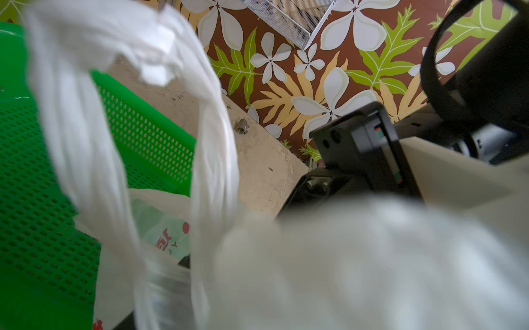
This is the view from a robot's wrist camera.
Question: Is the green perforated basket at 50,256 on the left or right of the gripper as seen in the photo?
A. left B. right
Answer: A. left

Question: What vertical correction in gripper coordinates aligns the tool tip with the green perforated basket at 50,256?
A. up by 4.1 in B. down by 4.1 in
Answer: B. down by 4.1 in

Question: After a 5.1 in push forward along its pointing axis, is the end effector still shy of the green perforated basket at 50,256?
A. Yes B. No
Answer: B. No

